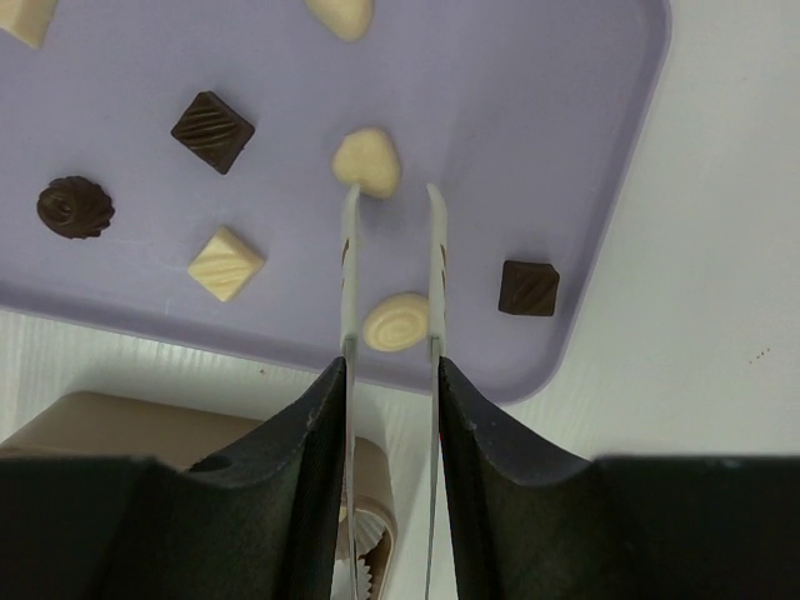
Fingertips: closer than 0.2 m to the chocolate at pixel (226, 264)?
Yes.
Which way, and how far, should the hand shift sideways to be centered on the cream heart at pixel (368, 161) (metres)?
Left: 0.01 m.
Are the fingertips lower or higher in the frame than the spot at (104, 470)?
Higher.
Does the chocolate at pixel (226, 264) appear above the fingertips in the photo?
Yes.
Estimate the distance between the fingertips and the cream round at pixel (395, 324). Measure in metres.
0.10 m.
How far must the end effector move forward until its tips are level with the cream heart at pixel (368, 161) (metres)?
0.11 m.
